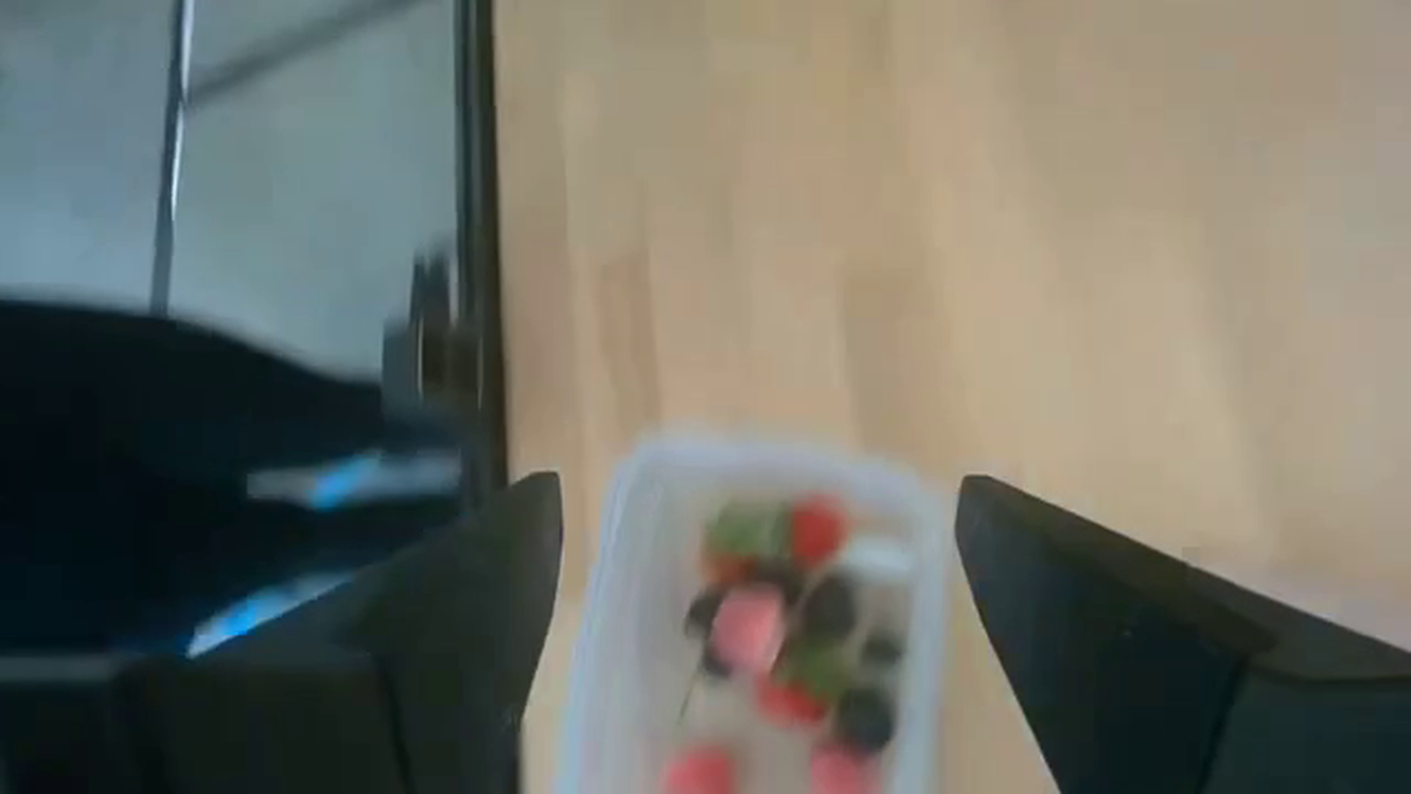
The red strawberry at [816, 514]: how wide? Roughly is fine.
24 millimeters
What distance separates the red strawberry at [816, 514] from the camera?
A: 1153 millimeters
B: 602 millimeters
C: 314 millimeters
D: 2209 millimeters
C
